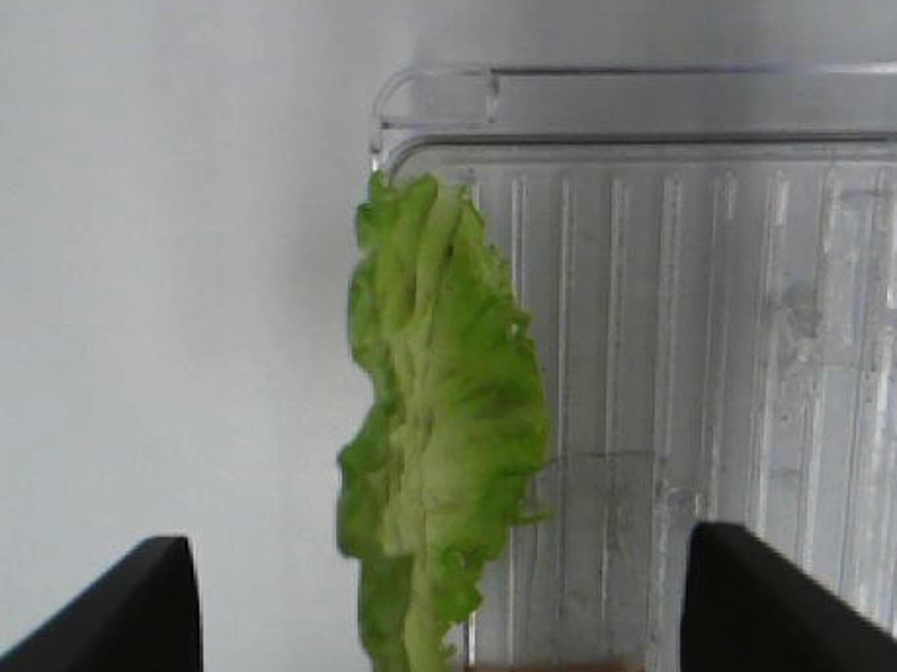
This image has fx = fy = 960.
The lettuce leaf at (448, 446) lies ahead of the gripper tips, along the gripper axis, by 8.0 cm.
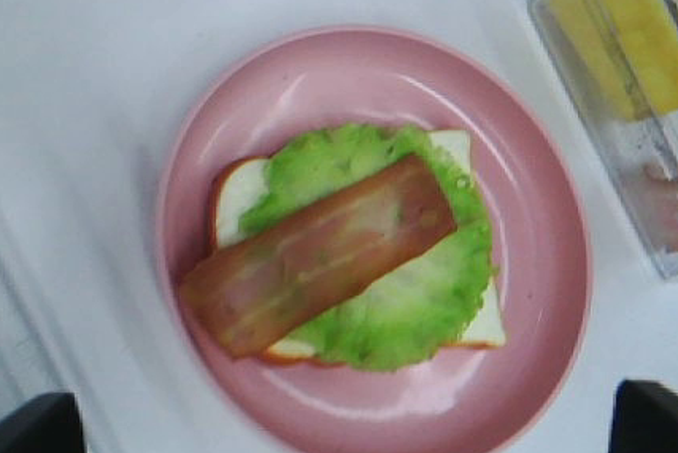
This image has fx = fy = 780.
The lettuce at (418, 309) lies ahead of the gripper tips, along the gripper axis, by 21.4 cm.
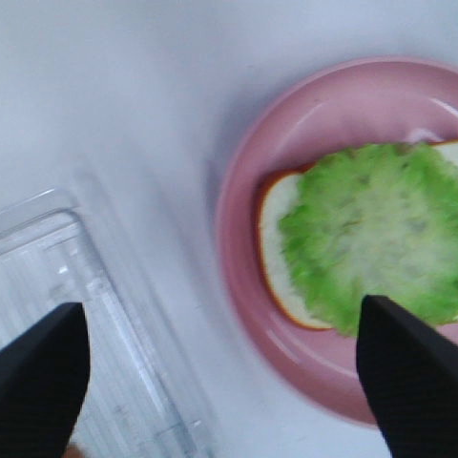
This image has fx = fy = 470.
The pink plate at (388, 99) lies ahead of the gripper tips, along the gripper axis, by 18.3 cm.
